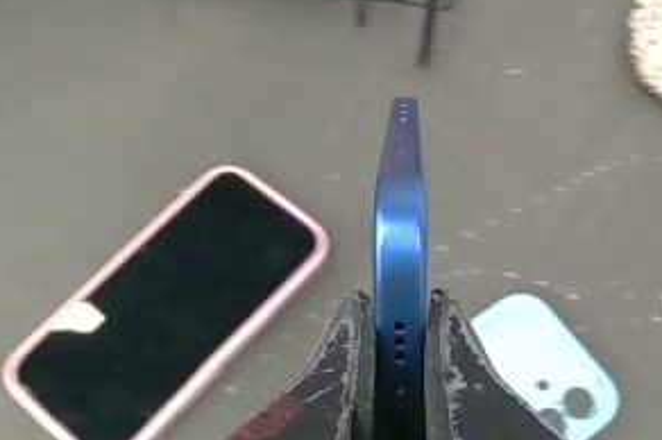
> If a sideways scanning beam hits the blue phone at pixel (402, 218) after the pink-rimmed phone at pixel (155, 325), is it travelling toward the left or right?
right
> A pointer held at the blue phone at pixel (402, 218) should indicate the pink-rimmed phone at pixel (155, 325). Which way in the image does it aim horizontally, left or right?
left
